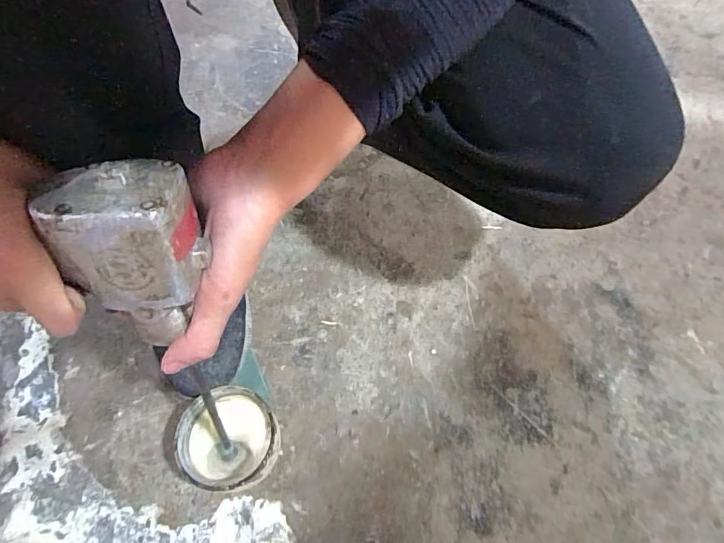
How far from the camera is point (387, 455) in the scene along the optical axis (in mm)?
424

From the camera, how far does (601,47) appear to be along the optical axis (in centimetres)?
28.8

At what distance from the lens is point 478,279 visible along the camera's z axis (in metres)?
0.51

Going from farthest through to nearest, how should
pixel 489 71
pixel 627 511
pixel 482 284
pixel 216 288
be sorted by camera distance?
pixel 482 284
pixel 627 511
pixel 489 71
pixel 216 288

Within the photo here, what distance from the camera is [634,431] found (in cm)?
43.8

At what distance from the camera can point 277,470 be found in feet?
1.36

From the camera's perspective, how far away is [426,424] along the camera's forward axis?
1.435ft

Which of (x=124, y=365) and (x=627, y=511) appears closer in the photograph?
(x=627, y=511)

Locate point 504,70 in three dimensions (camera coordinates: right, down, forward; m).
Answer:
(0.091, -0.128, 0.294)

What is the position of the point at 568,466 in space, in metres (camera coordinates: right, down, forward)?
(0.189, 0.178, 0.421)

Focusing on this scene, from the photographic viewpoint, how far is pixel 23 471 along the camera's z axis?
1.343 feet

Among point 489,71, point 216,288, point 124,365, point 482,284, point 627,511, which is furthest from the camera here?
point 482,284

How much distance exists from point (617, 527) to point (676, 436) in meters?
0.11

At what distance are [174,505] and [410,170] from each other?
0.44 meters

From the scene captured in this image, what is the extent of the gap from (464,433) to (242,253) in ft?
0.95

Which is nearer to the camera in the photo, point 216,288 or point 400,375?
point 216,288

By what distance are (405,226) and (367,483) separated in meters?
0.28

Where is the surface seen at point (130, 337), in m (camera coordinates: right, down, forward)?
(-0.234, 0.067, 0.464)

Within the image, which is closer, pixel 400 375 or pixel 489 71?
pixel 489 71

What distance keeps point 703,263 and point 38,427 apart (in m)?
0.72

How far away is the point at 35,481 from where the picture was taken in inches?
16.01

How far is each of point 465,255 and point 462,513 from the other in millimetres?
262

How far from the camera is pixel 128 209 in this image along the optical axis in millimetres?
209
